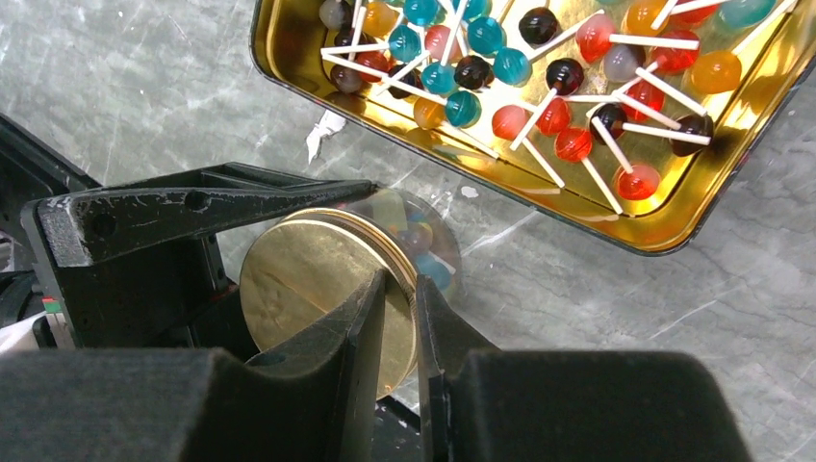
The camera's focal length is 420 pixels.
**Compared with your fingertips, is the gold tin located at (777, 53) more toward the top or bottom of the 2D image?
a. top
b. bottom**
a

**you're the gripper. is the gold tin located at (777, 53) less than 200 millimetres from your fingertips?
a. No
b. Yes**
b

